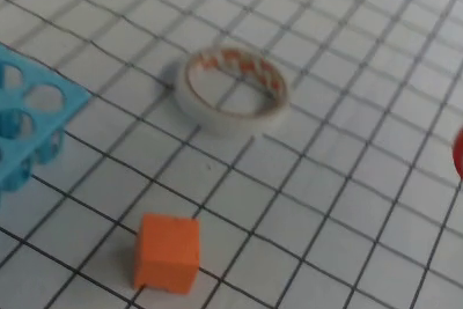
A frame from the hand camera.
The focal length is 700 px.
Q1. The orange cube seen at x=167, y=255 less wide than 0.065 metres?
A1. yes

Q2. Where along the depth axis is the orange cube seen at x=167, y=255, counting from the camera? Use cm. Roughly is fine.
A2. around 41 centimetres

